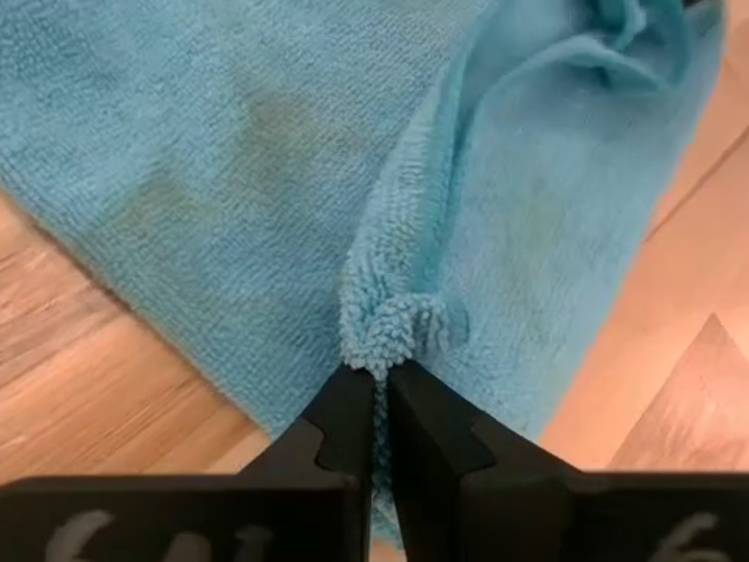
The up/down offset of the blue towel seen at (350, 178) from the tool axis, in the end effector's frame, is 3.4 cm up.
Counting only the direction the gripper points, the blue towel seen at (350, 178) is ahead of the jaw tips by 5.7 cm.
